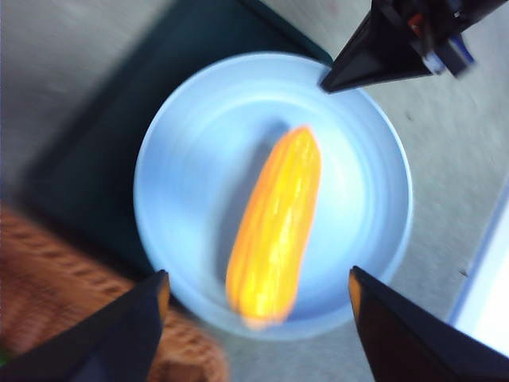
Horizontal centring check: should the brown wicker basket seen at (48, 270) move left or right, with the camera held still? Right
To back off from the black tray seen at (118, 118), should the gripper slide right or left? Right
To reach the orange-yellow corn, does the brown wicker basket seen at (48, 270) need to go left or right, judging by the image? Right
Is the blue plate seen at (192, 183) left or right of the fingertips from this viewpoint? Left
Going by the picture alone, is the orange-yellow corn up or down from the black tray seen at (118, 118)? One word. Down
